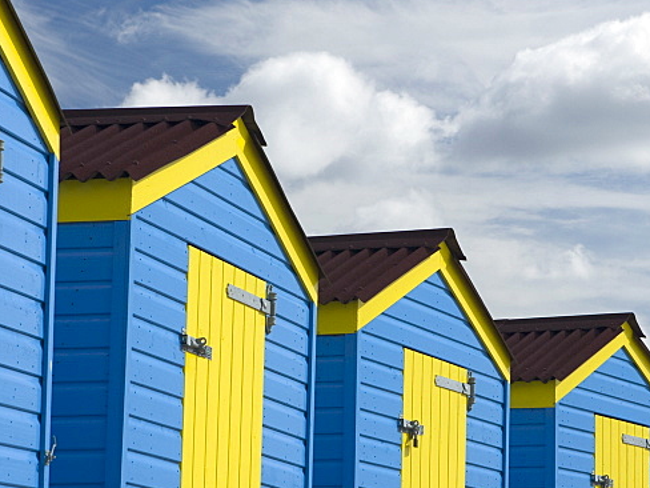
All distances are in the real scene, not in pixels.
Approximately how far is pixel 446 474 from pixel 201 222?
411cm

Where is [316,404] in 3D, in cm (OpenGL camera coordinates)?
(-7, -122, -1226)

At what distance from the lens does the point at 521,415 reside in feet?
49.5

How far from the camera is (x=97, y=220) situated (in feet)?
30.9

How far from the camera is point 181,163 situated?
393 inches

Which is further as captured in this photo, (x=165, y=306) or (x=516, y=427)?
(x=516, y=427)

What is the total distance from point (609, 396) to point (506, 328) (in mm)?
1467

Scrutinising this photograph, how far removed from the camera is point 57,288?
943 cm

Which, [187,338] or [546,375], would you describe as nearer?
[187,338]

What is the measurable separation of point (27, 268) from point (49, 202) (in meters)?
0.47

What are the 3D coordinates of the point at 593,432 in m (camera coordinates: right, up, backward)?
(2.59, -1.82, -15.49)

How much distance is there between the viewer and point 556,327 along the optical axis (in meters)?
16.3

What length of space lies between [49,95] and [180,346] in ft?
5.84

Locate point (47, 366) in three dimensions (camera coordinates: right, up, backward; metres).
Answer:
(-1.50, -0.66, -8.77)

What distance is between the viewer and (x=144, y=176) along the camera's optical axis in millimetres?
9518

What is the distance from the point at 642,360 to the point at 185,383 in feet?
25.2

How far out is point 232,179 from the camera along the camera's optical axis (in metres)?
10.7

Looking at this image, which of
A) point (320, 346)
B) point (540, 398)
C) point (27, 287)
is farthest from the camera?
point (540, 398)

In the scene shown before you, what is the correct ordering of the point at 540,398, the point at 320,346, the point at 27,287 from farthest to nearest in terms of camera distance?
1. the point at 540,398
2. the point at 320,346
3. the point at 27,287

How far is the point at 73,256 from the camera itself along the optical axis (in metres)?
9.47

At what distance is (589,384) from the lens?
15.5m

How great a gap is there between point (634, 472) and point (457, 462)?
10.8 feet

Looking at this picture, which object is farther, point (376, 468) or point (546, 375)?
point (546, 375)
